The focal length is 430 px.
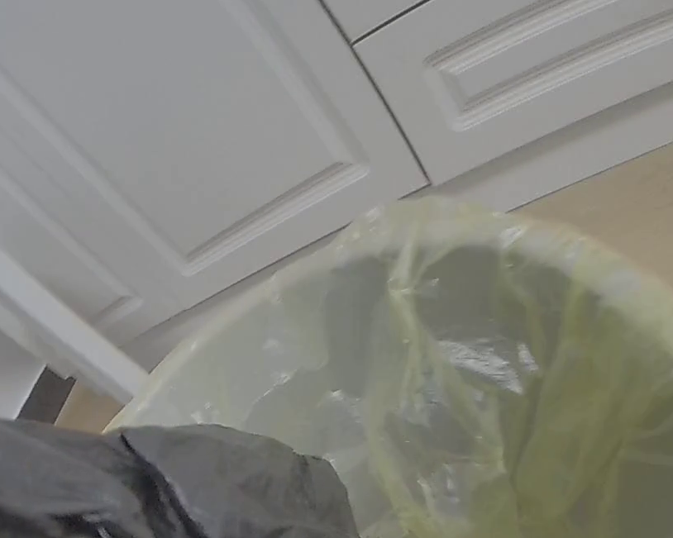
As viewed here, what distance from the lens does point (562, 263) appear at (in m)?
0.11

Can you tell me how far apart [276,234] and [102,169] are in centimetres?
24.0

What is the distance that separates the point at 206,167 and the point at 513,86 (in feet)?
1.15

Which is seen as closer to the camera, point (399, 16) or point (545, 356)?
point (545, 356)

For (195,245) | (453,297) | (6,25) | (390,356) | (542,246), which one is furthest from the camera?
(195,245)

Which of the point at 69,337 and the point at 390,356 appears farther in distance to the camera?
the point at 69,337

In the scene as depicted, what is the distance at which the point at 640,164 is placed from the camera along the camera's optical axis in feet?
1.50

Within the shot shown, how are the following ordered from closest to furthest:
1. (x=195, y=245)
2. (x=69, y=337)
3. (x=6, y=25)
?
1. (x=69, y=337)
2. (x=6, y=25)
3. (x=195, y=245)

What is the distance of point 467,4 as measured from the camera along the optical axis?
0.38 metres

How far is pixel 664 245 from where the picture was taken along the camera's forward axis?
1.209 ft

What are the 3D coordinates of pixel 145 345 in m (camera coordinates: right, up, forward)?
(-0.340, -0.131, 0.707)

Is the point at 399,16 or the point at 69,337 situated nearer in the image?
the point at 69,337

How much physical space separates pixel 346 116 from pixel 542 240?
1.256ft

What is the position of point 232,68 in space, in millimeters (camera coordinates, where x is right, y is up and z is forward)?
(-103, 213, 429)

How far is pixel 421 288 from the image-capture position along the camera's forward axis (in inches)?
5.78

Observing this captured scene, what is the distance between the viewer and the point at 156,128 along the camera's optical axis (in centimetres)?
46.8

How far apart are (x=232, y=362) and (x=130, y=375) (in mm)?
252

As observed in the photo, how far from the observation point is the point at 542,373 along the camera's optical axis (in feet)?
0.41

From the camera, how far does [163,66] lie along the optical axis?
0.42 m

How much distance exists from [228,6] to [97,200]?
11.90 inches

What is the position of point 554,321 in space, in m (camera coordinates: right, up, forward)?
(0.061, -0.013, 0.114)

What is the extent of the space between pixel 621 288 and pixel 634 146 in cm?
49.0

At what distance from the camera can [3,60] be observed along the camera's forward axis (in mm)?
402
